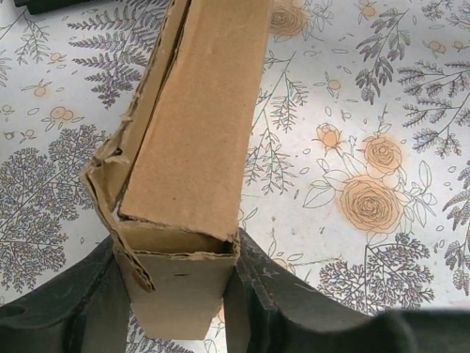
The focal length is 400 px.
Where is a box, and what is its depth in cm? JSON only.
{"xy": [162, 172], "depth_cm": 10.3}
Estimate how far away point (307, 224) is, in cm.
25.8
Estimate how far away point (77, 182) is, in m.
0.266
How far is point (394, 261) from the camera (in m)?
0.249
